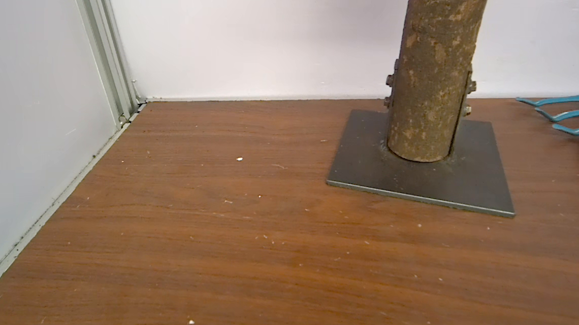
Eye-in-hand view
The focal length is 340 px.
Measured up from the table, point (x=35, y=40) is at 11 centimetres.
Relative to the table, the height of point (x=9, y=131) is 5 centimetres.
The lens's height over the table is 20 centimetres.
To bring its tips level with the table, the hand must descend 11 centimetres.
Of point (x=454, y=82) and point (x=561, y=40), point (x=561, y=40) is lower.
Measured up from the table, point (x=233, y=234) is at 0 centimetres.
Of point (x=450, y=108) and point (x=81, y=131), point (x=450, y=108) is higher.
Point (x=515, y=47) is 5 centimetres above the table.
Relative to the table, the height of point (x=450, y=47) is 10 centimetres.
